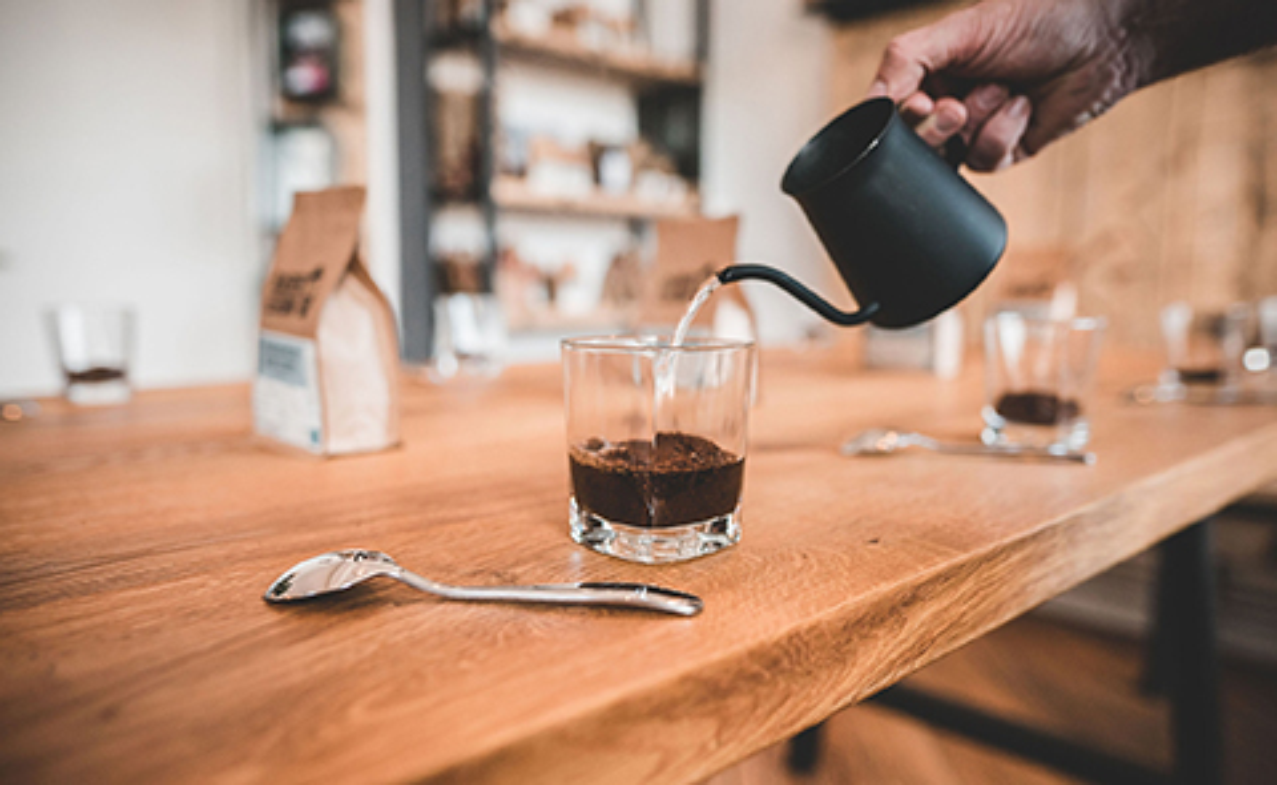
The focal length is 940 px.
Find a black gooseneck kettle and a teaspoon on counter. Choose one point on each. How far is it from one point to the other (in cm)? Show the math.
Black gooseneck kettle: pixel (887, 222), depth ≈ 42.7 cm
Teaspoon on counter: pixel (546, 592), depth ≈ 30.9 cm
Gap in the image plane ≈ 20.3 cm
Depth gap = 42.7 − 30.9 = 11.8 cm
Total distance = √(gap in the image plane² + depth gap²) = √(20.3² + 11.8²) = 23.5 cm
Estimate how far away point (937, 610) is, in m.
0.34
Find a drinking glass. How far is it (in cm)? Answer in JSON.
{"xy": [655, 443], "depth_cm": 35.4}
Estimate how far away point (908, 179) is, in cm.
42.7
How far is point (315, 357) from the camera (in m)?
0.50
